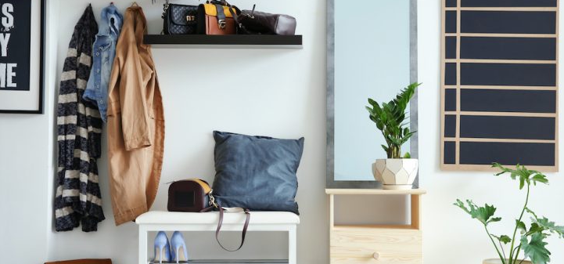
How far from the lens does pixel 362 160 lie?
10.4ft

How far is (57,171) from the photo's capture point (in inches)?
125

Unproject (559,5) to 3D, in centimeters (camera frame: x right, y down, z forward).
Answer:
(153, -69, 322)

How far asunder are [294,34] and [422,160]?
979 mm

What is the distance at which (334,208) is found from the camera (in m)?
3.17

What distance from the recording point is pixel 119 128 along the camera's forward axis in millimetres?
3037

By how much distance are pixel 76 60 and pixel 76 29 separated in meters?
0.17

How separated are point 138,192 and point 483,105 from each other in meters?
1.90

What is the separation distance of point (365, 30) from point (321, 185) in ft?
2.88

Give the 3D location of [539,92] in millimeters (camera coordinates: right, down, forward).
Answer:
(1408, -214, 3190)

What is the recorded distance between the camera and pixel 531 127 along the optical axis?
3182mm

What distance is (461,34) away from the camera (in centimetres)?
321

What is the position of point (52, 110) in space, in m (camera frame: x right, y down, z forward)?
(-1.23, -0.11, 3.15)

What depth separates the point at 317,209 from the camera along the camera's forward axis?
3.19m

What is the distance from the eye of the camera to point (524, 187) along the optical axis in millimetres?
3196

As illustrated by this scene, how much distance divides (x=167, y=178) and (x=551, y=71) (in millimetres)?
2184

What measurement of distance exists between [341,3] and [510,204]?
1.43 m

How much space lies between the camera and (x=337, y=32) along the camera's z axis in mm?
3196
